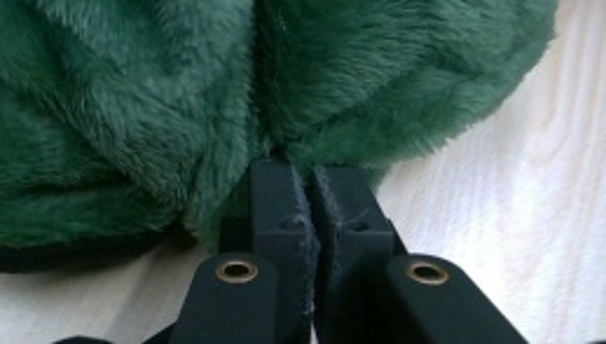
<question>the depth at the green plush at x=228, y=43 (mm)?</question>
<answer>approximately 98 mm</answer>
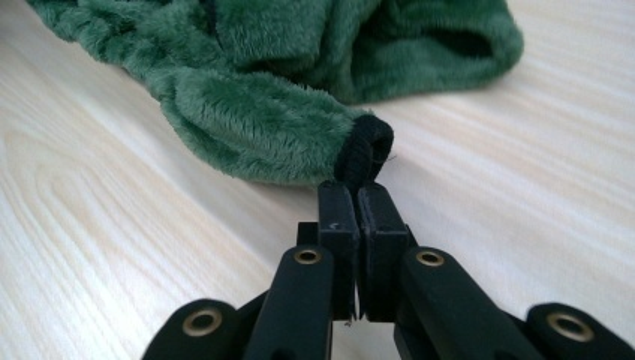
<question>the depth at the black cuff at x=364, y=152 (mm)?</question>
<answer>approximately 98 mm</answer>
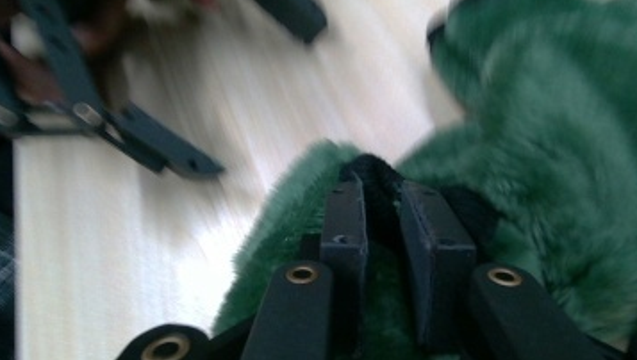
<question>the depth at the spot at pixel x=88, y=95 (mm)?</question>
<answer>approximately 133 mm</answer>
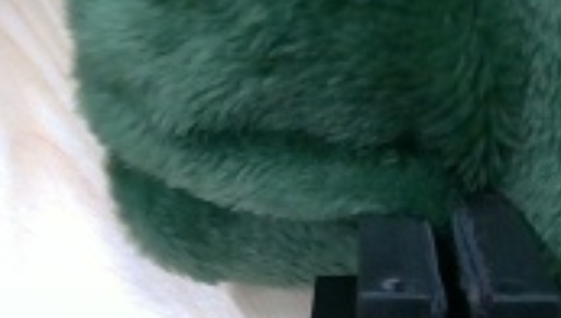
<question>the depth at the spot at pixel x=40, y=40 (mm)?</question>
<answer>approximately 176 mm</answer>
